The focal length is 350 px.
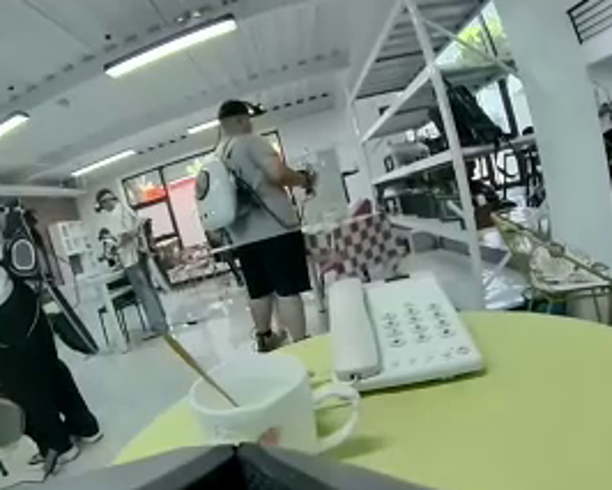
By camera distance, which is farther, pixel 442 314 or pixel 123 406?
pixel 123 406

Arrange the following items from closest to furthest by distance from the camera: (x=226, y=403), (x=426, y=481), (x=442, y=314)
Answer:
1. (x=426, y=481)
2. (x=226, y=403)
3. (x=442, y=314)

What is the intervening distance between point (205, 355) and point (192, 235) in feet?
6.937

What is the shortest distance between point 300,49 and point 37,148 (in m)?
3.556

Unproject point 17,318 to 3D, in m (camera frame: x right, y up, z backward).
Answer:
(-1.242, -0.307, -1.166)

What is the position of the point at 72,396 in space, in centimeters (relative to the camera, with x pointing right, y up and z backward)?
(-115.4, -76.3, -139.4)

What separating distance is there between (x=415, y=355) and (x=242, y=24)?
3.294m

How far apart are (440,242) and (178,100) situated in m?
3.540

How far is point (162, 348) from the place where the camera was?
2770mm

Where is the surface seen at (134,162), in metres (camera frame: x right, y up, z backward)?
(-2.122, 1.088, -4.004)

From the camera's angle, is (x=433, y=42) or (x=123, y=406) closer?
(x=123, y=406)

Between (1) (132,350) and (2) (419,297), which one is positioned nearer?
(2) (419,297)

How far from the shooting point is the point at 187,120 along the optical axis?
4182 millimetres

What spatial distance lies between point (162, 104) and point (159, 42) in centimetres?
190.5

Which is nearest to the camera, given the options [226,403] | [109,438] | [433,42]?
[226,403]

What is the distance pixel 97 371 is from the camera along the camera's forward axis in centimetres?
246.5

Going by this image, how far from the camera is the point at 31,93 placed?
2.606 metres

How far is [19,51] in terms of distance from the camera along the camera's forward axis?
2.017 metres

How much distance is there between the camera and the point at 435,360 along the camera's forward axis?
0.341 meters

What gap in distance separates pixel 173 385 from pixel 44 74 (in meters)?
2.981

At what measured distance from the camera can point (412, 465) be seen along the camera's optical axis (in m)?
0.237

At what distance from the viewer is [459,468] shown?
0.732 feet

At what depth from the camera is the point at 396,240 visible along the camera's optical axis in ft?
7.692
